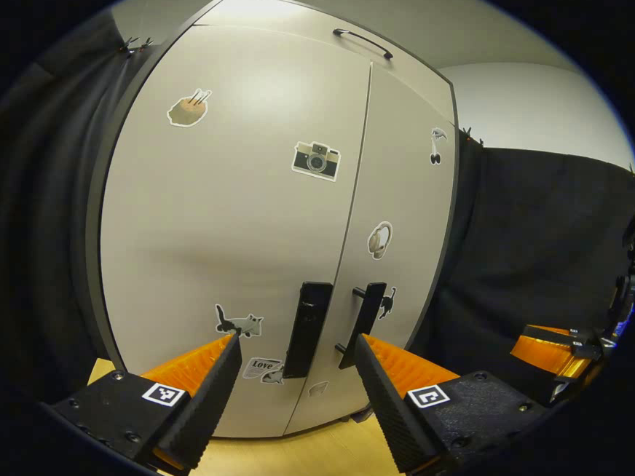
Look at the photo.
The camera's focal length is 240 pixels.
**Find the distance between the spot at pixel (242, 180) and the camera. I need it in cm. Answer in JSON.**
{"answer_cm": 24.5}

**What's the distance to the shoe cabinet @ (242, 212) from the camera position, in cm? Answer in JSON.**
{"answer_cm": 25.4}

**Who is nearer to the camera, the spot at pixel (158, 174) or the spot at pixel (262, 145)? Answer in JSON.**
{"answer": "spot at pixel (158, 174)"}

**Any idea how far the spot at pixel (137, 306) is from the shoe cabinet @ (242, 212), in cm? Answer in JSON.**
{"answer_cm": 18.6}

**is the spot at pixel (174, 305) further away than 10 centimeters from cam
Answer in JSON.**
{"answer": true}

